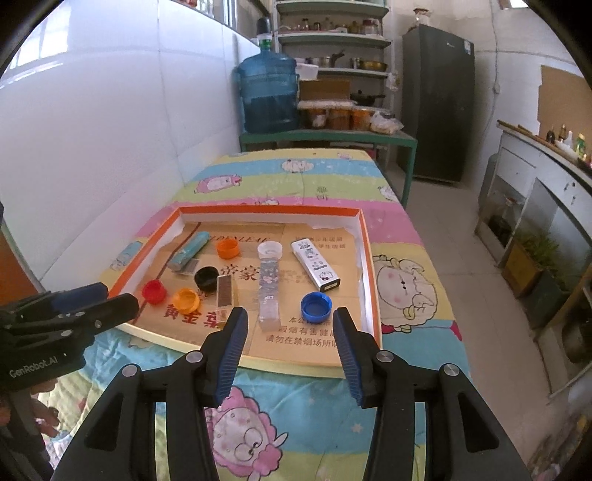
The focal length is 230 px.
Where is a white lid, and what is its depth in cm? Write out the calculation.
Position in the image: (270, 249)
Opposite edges: (257, 250), (282, 250)
Apparent size = 282 − 257 = 25 px
Actual size ≈ 3.1 cm
Depth = focal length × actual size / apparent size = 230 × 3.1 / 25 = 28.5 cm
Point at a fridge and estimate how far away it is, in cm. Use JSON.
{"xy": [424, 107], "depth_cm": 134.8}
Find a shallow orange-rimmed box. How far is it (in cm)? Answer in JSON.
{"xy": [280, 214], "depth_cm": 33.9}
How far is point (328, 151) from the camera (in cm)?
66.9
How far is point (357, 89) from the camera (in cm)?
168.8
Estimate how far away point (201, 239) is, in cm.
30.8
